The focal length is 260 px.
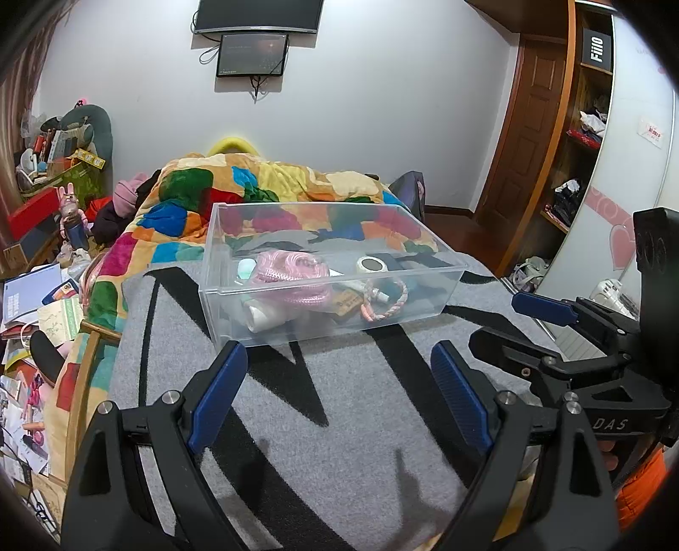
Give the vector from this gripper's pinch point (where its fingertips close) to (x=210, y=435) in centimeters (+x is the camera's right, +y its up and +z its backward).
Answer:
(-4.1, -1.8, 6.6)

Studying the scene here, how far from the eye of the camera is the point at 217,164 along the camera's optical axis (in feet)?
2.232

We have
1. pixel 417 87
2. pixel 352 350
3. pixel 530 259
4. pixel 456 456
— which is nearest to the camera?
pixel 456 456

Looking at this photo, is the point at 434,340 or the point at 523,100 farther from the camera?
the point at 523,100

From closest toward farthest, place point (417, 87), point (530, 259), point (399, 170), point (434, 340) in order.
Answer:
point (434, 340)
point (530, 259)
point (417, 87)
point (399, 170)

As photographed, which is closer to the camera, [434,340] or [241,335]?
[241,335]

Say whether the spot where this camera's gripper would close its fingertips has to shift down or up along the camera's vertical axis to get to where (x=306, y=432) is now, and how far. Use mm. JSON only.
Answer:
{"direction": "down", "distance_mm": 83}

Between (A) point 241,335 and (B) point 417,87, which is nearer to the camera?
(A) point 241,335

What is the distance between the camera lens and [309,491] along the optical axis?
12.9 centimetres

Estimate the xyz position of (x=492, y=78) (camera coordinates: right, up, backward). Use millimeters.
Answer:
(1345, 1717, -1495)

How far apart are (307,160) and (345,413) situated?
5.699 feet

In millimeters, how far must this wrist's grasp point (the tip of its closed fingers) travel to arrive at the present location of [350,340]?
120

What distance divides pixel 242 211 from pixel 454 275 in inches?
9.90

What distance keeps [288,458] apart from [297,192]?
815 mm

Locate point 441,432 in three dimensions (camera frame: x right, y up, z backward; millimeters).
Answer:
(85, -132, -174)

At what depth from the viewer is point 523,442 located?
4.6 centimetres

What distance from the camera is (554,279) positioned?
1.024 m

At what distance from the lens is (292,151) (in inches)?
62.44

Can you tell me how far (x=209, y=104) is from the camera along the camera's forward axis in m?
1.192

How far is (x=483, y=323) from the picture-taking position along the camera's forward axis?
0.290m

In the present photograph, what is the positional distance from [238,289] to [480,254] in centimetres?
205.3

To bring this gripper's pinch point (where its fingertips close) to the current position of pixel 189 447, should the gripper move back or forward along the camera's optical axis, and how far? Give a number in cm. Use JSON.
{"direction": "back", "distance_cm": 7.9}

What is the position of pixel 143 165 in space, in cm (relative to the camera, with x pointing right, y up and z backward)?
(-128.3, 71.2, -123.5)

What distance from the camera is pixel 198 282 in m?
0.272

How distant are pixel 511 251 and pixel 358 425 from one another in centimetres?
151.9

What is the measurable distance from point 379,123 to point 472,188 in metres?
1.212

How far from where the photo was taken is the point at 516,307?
7.06 inches
